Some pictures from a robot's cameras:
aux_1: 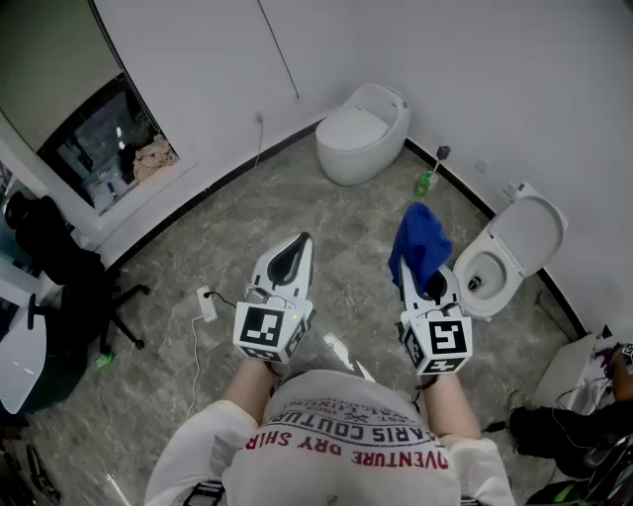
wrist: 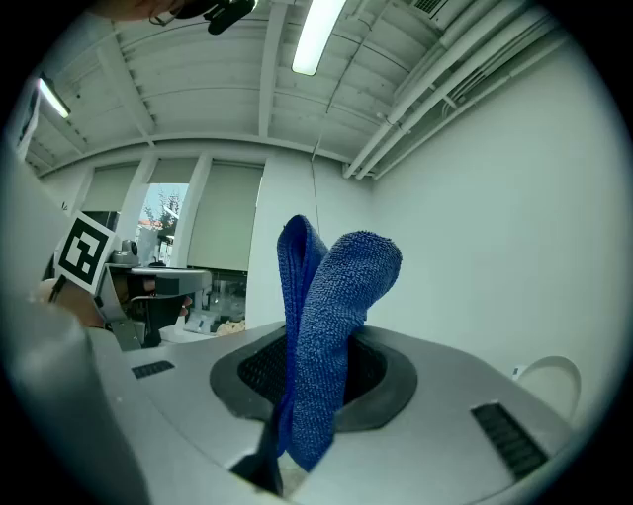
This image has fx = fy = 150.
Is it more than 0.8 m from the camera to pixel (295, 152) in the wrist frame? Yep.
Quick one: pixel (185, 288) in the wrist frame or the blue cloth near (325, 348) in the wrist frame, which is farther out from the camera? pixel (185, 288) in the wrist frame
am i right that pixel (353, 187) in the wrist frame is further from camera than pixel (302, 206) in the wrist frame Yep.
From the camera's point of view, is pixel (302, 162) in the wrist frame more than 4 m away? Nope.
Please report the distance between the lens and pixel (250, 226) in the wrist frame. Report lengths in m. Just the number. 1.72
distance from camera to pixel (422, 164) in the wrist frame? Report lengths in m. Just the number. 1.32
